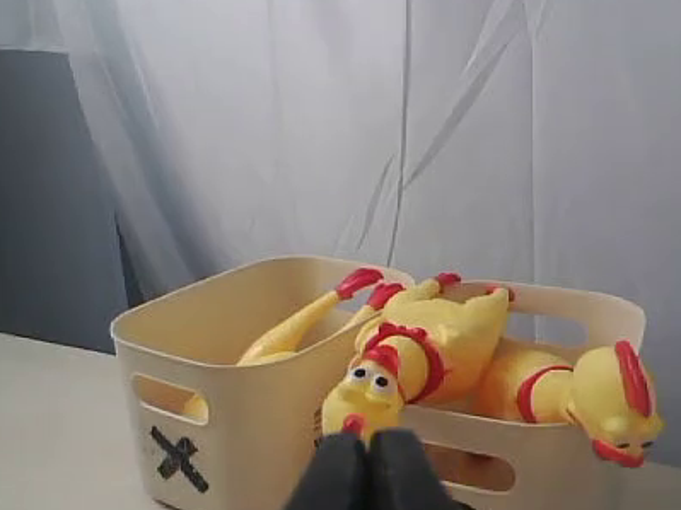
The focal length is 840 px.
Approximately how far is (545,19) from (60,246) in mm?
924

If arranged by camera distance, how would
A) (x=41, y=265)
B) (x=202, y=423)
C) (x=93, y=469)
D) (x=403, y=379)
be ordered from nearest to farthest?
(x=403, y=379)
(x=202, y=423)
(x=93, y=469)
(x=41, y=265)

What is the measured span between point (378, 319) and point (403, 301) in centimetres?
5.4

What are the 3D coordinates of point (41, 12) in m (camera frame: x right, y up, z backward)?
(-0.409, 0.333, -1.184)

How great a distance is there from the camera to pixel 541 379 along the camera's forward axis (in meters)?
0.517

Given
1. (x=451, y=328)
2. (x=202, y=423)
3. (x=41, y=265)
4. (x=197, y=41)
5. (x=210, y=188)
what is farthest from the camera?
(x=41, y=265)

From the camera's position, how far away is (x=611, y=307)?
0.675m

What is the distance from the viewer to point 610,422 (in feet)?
1.261

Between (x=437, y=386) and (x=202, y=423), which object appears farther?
(x=202, y=423)

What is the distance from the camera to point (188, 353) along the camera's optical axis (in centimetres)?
74.3

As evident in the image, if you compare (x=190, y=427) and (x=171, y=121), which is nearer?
(x=190, y=427)

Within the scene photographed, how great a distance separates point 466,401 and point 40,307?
1.113 meters

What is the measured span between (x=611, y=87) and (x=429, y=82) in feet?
0.600

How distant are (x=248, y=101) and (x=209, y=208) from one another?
0.544ft

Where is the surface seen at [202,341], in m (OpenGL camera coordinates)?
(-0.123, -0.078, -0.755)

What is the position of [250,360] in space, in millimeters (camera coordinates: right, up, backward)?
(-74, -86, -686)

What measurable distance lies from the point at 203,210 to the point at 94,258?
36.1 centimetres

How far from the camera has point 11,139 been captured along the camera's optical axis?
1.375 meters

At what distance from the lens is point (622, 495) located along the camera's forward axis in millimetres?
662

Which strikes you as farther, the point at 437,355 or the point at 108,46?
the point at 108,46

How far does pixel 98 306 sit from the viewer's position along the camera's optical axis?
1.389 meters

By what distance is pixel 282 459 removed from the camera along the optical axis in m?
0.612

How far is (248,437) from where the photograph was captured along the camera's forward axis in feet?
1.956
